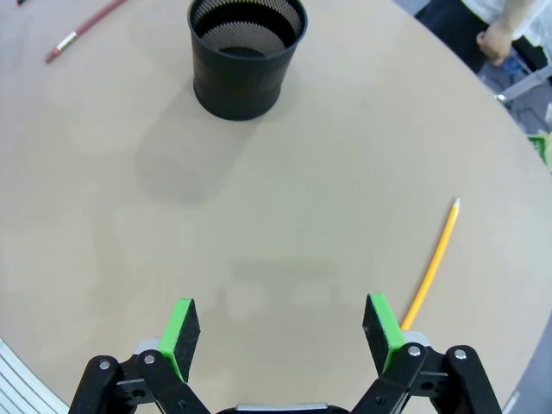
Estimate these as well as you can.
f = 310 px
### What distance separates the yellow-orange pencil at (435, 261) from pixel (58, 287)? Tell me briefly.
Approximately 35.8cm.

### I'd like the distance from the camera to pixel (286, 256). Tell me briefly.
26.7cm from the camera.

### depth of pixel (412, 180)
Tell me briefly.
Roughly 29.8cm from the viewpoint.

